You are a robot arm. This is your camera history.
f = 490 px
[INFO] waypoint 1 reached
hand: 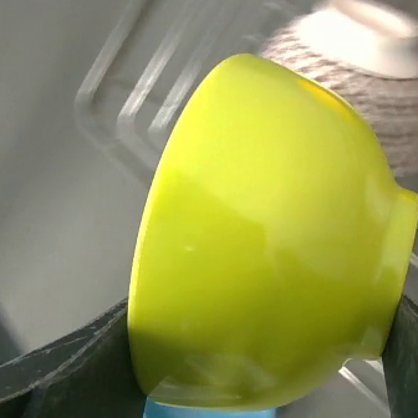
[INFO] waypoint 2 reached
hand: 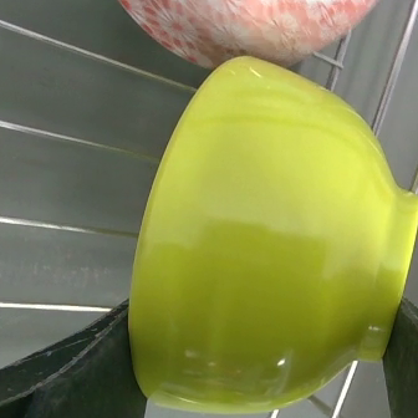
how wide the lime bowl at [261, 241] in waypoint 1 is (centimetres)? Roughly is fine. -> 6 cm
